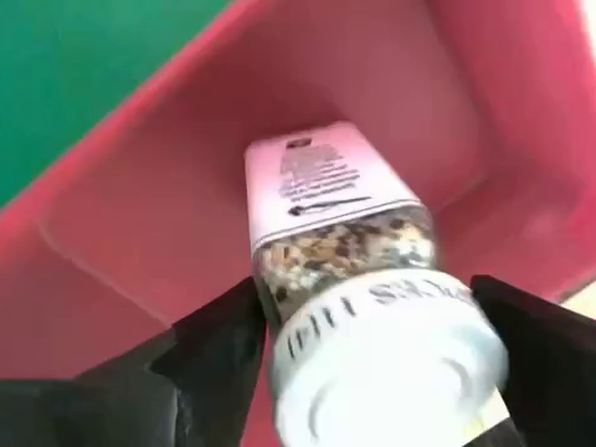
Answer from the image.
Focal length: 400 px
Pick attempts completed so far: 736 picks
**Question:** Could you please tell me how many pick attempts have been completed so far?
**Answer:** 736 picks

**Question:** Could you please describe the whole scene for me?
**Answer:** A clear container with a white lid and a pale printed label, filled with speckled grainy contents, is held between dark gripper fingers. It is above or inside a pinkish-red bin. A green surface shows at the upper left, and a pale surface shows at the lower right.

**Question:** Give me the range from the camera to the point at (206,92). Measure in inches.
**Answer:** Its depth is about 5.7 inches.

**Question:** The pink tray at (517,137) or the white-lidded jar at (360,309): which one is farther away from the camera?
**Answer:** The pink tray sits farther back.

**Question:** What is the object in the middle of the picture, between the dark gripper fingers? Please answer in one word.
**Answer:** Jar

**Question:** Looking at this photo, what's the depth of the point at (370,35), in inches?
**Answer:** I'd say 5.5 inches.

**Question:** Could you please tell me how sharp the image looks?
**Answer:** Rather blurry and soft

